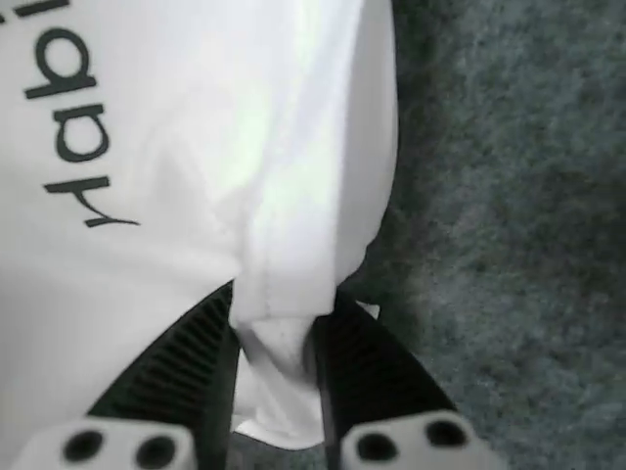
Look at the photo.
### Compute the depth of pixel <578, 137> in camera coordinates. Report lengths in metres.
~0.098 m

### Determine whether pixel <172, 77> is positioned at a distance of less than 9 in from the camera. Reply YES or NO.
YES

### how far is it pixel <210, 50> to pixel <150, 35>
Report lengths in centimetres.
~1.3 cm

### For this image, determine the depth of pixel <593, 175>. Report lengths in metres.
~0.100 m

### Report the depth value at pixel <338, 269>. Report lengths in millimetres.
~109 mm

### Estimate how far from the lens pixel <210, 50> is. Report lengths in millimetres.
~92 mm

